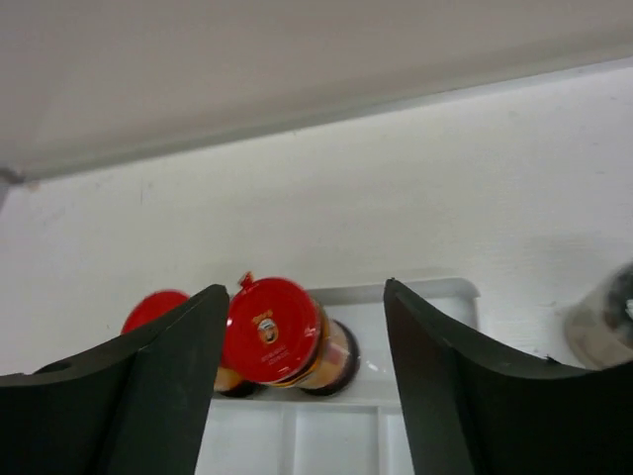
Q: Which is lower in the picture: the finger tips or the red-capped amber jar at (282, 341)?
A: The red-capped amber jar at (282, 341).
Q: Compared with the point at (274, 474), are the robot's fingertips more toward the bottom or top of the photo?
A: Top.
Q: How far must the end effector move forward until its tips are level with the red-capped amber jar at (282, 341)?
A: 0.023 m.
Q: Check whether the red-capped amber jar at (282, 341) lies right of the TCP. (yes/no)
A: No.
